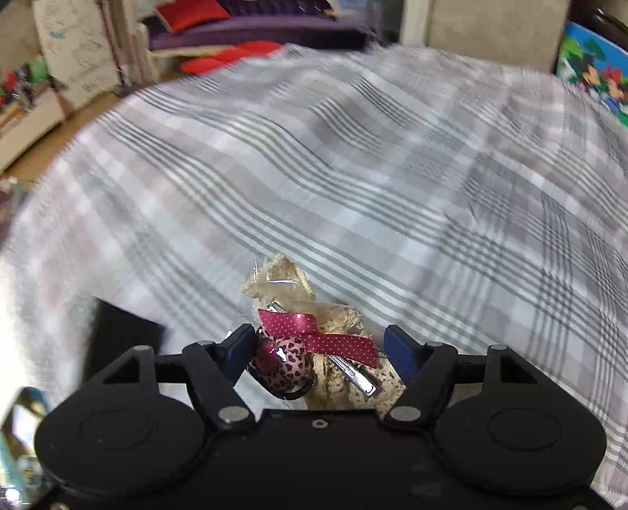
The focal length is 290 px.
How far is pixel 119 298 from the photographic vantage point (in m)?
0.24

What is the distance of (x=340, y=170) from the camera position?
327 mm

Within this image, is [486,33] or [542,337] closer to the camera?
[542,337]

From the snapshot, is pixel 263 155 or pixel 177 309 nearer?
pixel 177 309

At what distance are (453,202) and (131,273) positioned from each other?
34.6 cm

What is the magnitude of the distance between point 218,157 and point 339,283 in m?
0.20

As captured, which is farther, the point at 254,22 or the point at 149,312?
the point at 254,22

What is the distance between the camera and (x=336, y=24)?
38.77 inches

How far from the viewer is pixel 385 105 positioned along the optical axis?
39.3 centimetres

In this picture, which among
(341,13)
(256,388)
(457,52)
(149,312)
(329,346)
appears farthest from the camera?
(341,13)

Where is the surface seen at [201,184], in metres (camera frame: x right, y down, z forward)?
(-0.129, -0.080, 0.292)

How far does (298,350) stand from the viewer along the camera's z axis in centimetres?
12.7

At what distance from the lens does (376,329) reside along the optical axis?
216mm

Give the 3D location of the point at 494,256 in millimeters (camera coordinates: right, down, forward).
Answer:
(165, -2, 247)

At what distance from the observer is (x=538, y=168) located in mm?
336

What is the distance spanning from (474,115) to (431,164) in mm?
140

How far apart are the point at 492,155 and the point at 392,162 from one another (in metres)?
0.18

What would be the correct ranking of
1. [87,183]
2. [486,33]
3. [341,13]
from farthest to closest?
[341,13] > [486,33] > [87,183]

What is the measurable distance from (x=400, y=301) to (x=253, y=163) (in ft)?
0.70

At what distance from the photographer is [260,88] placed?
398 mm

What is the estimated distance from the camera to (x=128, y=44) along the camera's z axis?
1369 millimetres

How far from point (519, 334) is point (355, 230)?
0.18 metres

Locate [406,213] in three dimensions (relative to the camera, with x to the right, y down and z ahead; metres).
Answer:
(0.084, -0.045, 0.283)
